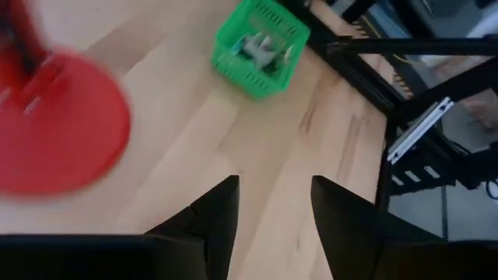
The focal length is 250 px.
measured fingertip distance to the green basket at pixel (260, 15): 39.3 centimetres
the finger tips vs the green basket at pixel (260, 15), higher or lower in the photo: lower
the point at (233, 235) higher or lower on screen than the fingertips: lower
